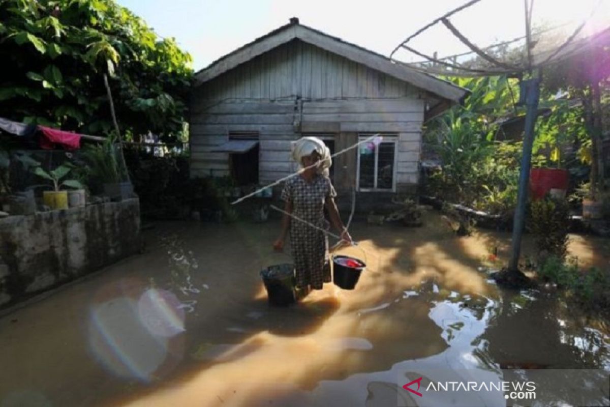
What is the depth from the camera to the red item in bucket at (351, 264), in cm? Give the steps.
Opposite edges: (338, 261), (362, 265)
Physical span across the line of sight ≈ 27.7 cm
Span in pixels = √((362 - 338)² + (265 - 261)²) = 24 px
Focal length ≈ 350 px
Depth = focal length × physical span / span in pixels = 350 × 27.7 / 24 = 404.0 cm
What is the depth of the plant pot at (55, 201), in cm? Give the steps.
Opposite edges: (43, 199), (68, 199)
Physical span across the line of sight ≈ 33.7 cm
Span in pixels = 68 - 43 = 25 px
Depth = focal length × physical span / span in pixels = 350 × 33.7 / 25 = 471.8 cm
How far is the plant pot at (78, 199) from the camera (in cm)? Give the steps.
Opposite edges: (68, 198), (86, 198)
Physical span across the line of sight ≈ 27.0 cm
Span in pixels = 86 - 68 = 18 px
Depth = focal length × physical span / span in pixels = 350 × 27.0 / 18 = 525.0 cm
